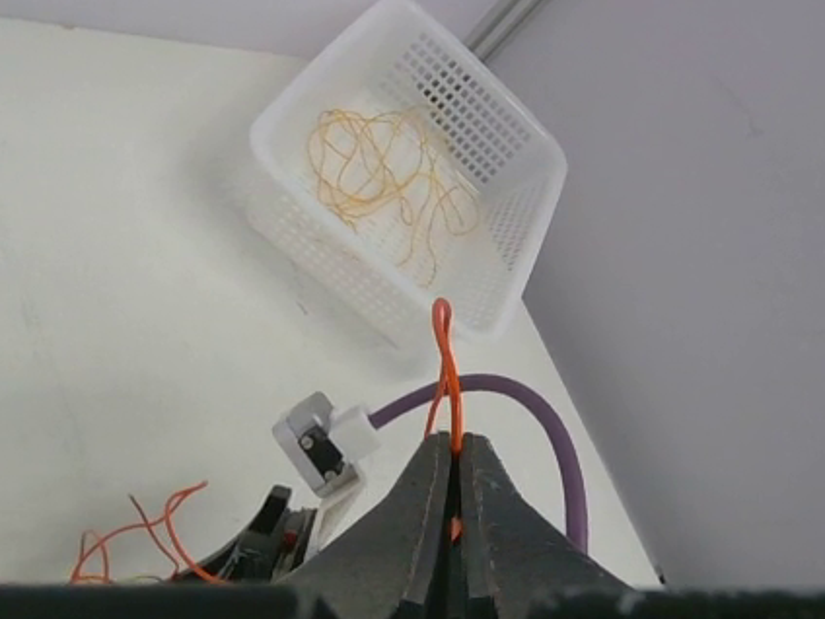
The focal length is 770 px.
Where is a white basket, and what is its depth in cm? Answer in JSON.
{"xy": [395, 59], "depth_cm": 83.3}
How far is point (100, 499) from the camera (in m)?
0.492
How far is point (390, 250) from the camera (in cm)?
76.1
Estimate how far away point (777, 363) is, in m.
0.765
